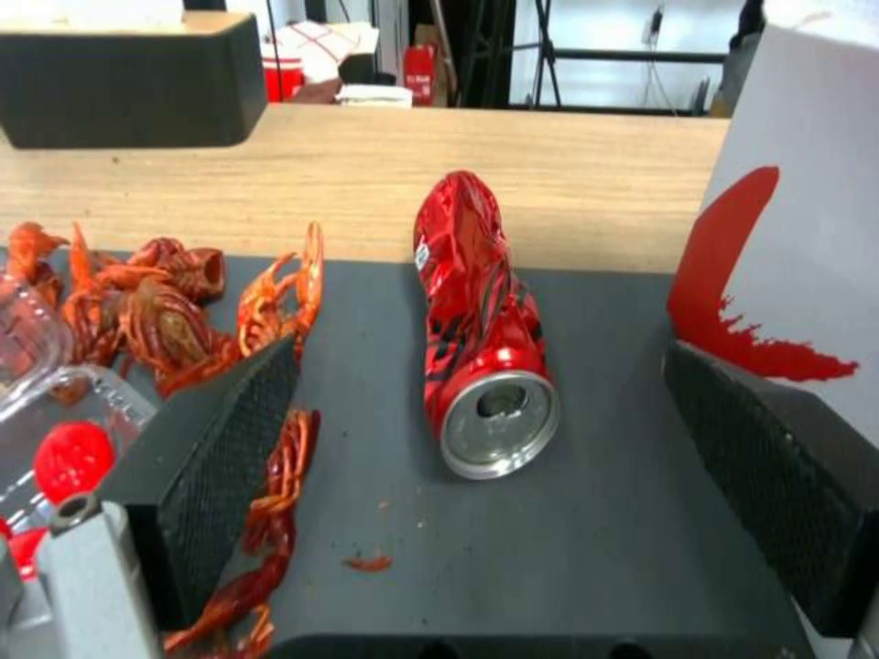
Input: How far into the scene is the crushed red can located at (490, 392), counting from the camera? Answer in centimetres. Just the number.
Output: 19.1
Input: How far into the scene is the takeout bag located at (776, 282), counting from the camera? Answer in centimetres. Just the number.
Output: 16.6
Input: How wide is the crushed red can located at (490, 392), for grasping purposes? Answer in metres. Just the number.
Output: 0.056
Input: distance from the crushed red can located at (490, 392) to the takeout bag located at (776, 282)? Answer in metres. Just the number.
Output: 0.114
